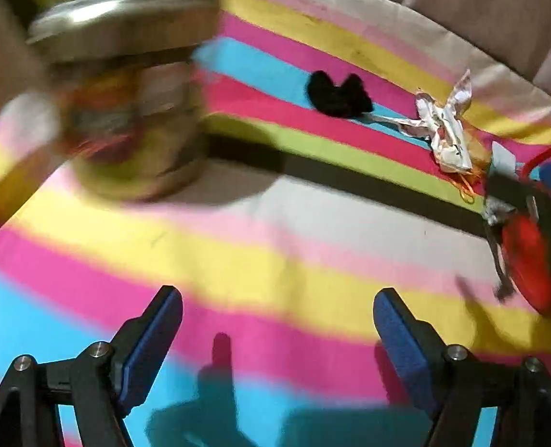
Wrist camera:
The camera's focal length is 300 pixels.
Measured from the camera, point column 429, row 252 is 9.1 in away.
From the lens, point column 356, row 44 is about 14.1 in away.
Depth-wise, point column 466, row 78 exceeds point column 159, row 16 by 9.3 in.
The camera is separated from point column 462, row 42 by 12.9 in.
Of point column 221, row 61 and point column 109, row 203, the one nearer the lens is point column 109, row 203.
